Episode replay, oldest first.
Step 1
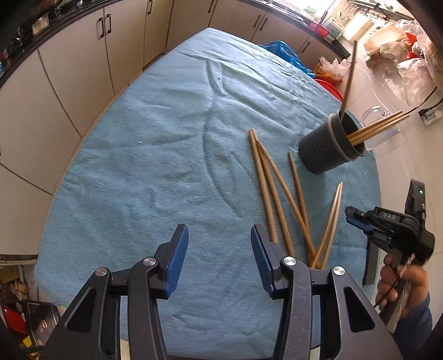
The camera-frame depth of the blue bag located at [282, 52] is 61.7 cm.
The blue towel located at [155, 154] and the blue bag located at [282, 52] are 84.3 cm apart.
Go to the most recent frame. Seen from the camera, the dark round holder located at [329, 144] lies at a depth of 21.0 cm.
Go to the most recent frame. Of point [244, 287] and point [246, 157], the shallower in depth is point [244, 287].
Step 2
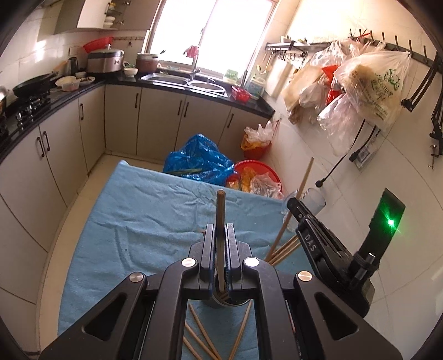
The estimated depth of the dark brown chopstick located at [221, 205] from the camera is 13.1 cm.
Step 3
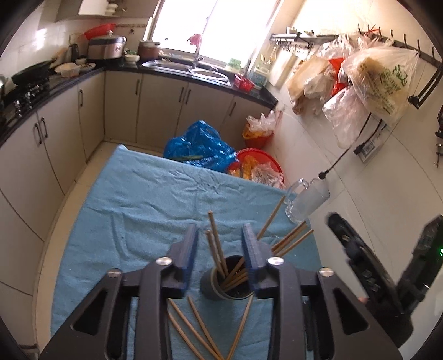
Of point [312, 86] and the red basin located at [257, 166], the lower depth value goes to point [312, 86].
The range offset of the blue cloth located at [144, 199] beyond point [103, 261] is 13.7 cm.
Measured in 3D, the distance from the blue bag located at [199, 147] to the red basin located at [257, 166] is 35.3 cm.
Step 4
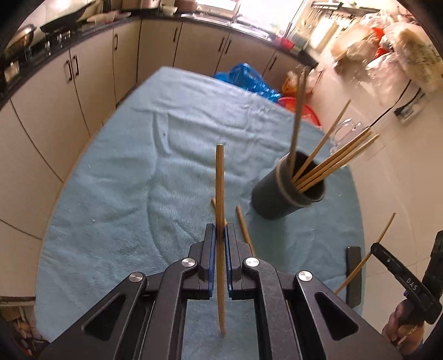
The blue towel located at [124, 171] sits 23.7 cm from the camera.
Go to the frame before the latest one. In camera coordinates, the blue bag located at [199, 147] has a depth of 83.3 cm.
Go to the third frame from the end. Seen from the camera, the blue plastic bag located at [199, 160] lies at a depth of 86.1 cm.
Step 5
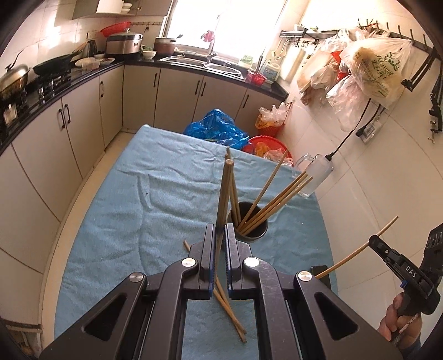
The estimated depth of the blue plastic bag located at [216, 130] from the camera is 90.6 cm.
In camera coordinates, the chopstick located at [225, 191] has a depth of 12.8 cm.
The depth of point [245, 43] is 135.1 cm.
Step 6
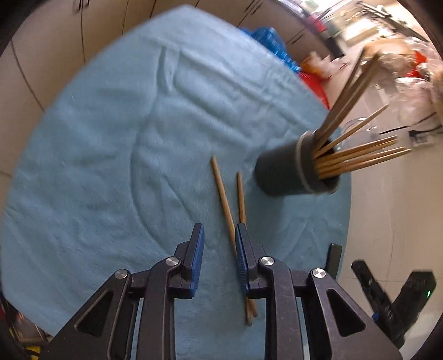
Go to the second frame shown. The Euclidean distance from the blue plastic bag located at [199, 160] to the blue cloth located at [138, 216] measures 51.5 cm.
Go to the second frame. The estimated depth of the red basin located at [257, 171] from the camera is 100.2 cm.
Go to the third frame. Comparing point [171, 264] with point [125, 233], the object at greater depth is point [125, 233].
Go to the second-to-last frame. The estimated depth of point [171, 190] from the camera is 41.9 cm.
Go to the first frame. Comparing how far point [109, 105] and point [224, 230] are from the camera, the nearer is point [224, 230].
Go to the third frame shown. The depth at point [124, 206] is 35.9 cm.
